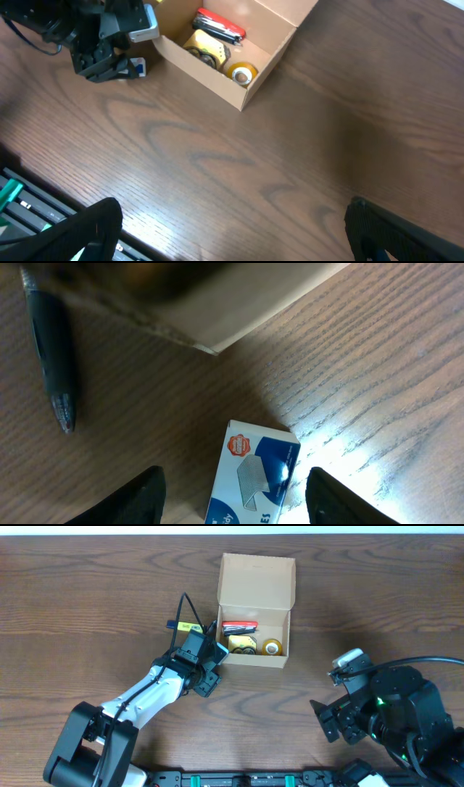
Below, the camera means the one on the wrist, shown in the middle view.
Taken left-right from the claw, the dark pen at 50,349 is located 7.3 cm to the left.
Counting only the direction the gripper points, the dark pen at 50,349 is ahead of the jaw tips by 2.1 cm.
